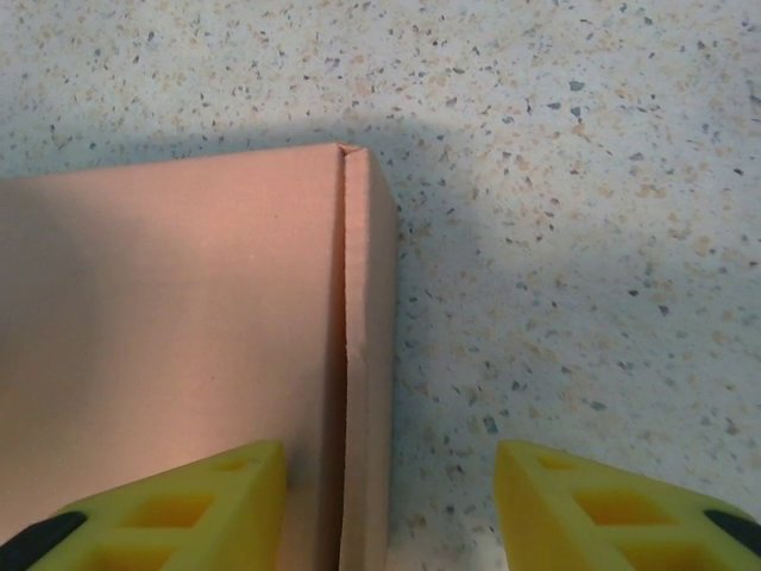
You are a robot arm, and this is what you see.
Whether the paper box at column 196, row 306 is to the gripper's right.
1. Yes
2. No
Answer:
2
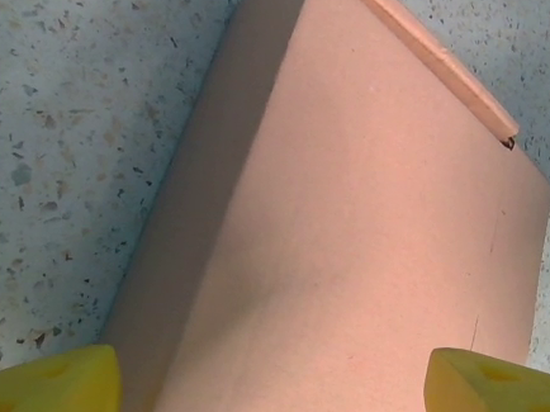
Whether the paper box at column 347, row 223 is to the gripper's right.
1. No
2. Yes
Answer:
2
